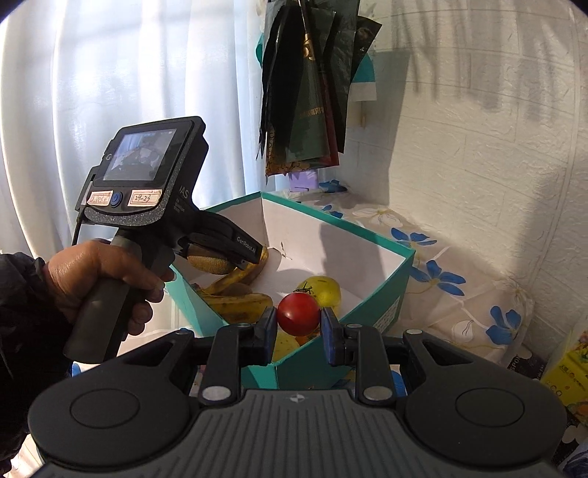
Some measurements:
Q1. In this picture, how far from the camera is the surface at (260, 38)?
A) 80.2 centimetres
B) 49.1 centimetres
A1. B)

Q2. what depth is the surface at (158, 269) at
A) 12.4 centimetres
B) 17.9 centimetres
A2. B)

Q3. What's the distance from my viewpoint to the surface at (529, 261)?
A) 34.6 centimetres
B) 20.2 centimetres
A3. A)

Q4. how much further back is the surface at (461, 158) compared to the surface at (197, 313)
A) 9.3 centimetres
B) 15.3 centimetres
C) 5.6 centimetres
A4. B)

Q5. Would you say the surface at (332, 333) is behind the surface at (114, 249), depth-wise, from the camera's view?
A) No
B) Yes
A5. A)

